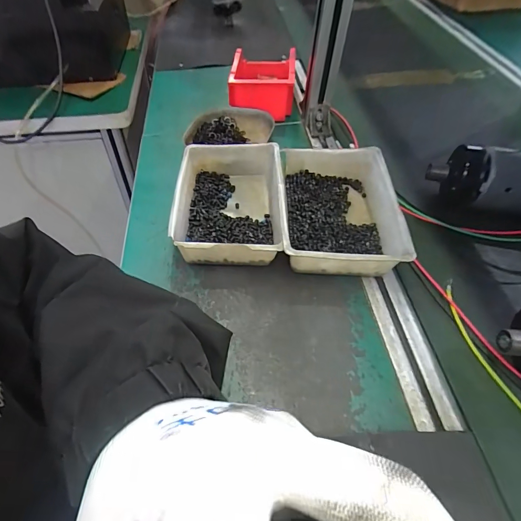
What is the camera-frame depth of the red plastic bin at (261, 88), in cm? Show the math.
Opposite edges: (290, 48), (290, 115)
Actual span across the line of sight ≈ 13.1 cm
Span in the image = 115 − 48 = 67 px
Focal length ≈ 340 px
Distance = focal length × actual span / span in the image = 340 × 13.1 / 67 = 66.5 cm
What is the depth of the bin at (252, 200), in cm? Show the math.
Opposite edges: (226, 145), (226, 264)
Actual span across the line of sight ≈ 16.7 cm
Span in the image = 264 − 145 = 119 px
Distance = focal length × actual span / span in the image = 340 × 16.7 / 119 = 47.7 cm
